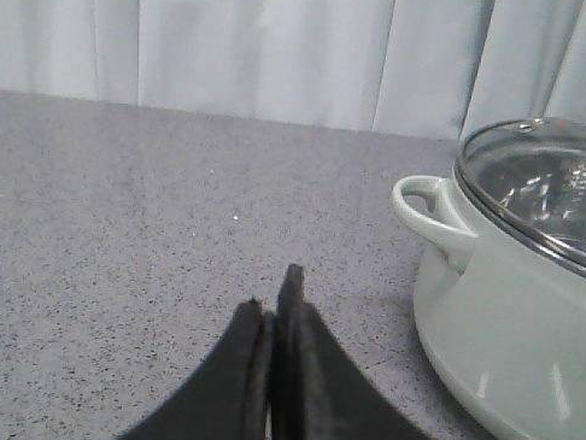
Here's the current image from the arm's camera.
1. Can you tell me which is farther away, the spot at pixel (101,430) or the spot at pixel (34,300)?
the spot at pixel (34,300)
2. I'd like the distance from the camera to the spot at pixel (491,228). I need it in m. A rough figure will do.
0.31 m
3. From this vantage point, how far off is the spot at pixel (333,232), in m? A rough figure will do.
0.55 m
